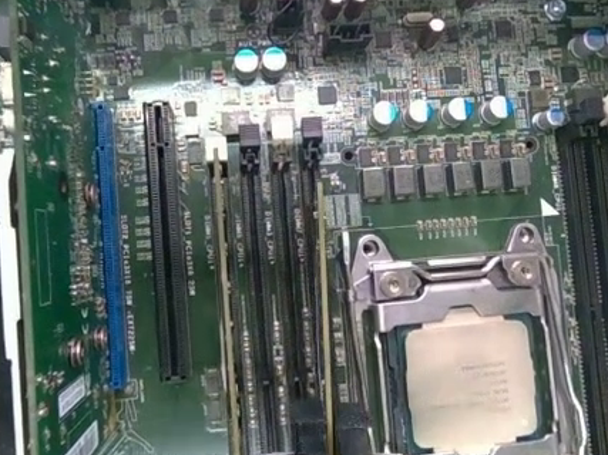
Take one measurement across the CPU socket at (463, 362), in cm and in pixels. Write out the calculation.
True size ≈ 7.4 cm
Edge pixels: (357, 370), (569, 355)
Size in the image = √((569 - 357)² + (370 - 355)²) = 213 px
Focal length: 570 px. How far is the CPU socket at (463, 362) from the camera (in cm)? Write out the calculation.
Distance from the camera = focal length · true size / size in the image = 570 · 7.4 / 213 = 19.8 cm
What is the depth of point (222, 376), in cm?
18.6
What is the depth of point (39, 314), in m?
0.12
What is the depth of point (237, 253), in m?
0.19
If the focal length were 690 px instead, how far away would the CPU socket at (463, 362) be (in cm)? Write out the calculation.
Distance from the camera = focal length · true size / size in the image = 690 · 7.4 / 213 = 24.0 cm
